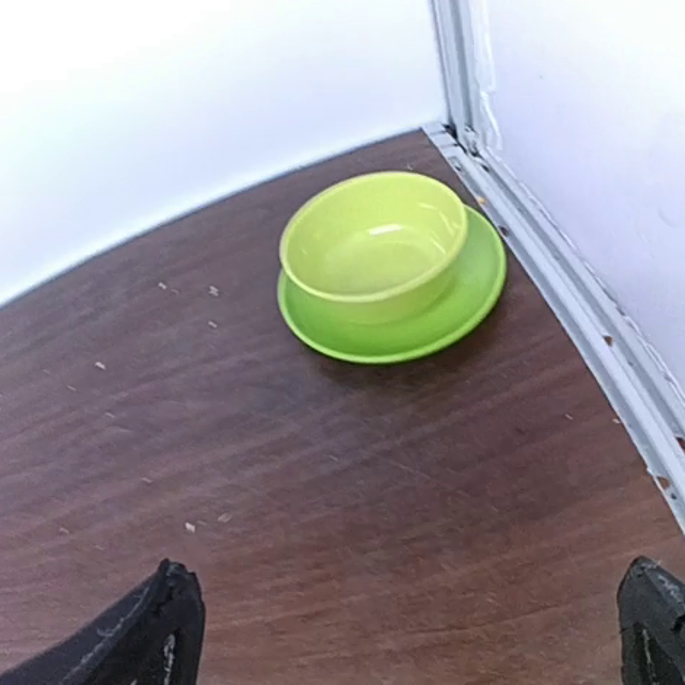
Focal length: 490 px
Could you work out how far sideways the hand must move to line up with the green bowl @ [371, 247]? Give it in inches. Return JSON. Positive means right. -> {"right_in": -0.9}
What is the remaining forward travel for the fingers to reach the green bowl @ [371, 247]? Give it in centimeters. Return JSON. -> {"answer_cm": 26.1}
